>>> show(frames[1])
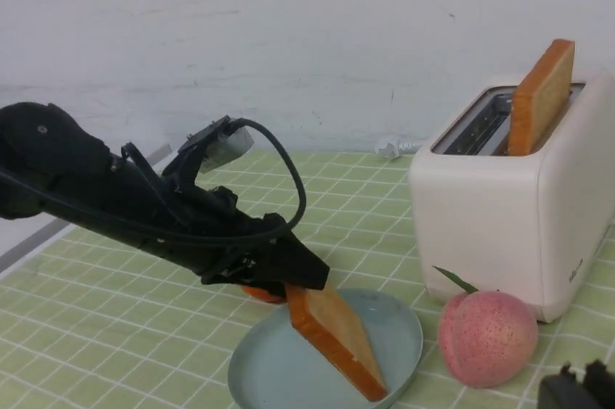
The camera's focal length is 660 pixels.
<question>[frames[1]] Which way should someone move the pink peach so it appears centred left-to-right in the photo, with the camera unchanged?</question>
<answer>Left</answer>
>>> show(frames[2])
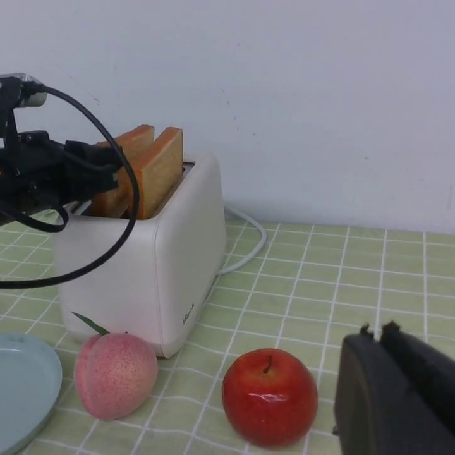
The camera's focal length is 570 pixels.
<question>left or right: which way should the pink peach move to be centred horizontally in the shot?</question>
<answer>Right</answer>
